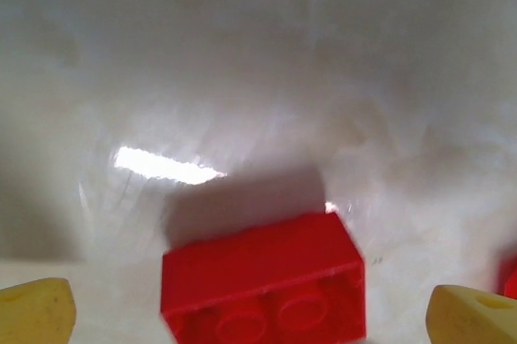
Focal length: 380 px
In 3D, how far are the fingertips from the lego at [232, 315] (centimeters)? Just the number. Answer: 0.6
